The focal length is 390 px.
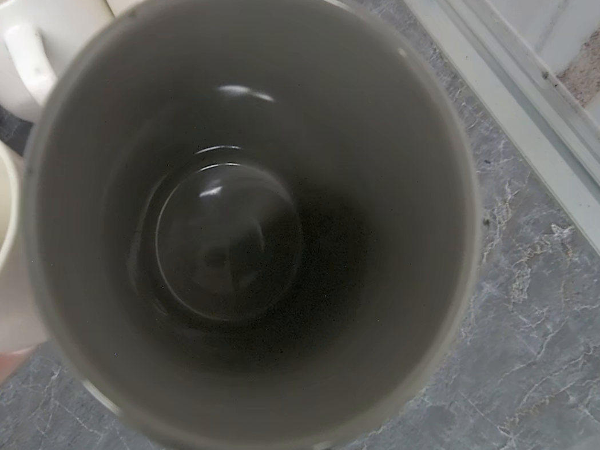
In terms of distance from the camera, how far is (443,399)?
212 millimetres

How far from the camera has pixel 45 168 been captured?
0.058m

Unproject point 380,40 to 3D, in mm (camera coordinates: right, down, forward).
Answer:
(15, -34, 75)

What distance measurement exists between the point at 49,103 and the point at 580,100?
1.209ft

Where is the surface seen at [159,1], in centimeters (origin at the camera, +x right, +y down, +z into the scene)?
(-2.5, -3.7, 6.4)

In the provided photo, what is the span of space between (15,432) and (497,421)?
0.246 meters

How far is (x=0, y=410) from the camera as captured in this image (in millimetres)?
197

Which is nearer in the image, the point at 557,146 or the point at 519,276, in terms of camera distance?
the point at 519,276

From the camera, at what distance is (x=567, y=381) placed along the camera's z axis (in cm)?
21.9

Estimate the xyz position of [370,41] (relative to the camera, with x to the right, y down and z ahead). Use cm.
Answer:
(1.4, -3.4, 7.6)

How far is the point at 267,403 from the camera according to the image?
0.256 feet

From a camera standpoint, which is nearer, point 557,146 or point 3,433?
point 3,433

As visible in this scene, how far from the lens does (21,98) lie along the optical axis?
0.209m

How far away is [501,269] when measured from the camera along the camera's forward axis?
23.3 centimetres

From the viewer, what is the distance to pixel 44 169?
58 mm

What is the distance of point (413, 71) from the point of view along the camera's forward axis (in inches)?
2.97

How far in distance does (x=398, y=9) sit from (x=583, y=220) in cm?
17.6

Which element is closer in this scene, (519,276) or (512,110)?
(519,276)

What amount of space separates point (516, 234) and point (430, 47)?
13.0 centimetres

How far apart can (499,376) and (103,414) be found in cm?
20.6

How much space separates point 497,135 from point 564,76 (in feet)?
0.377
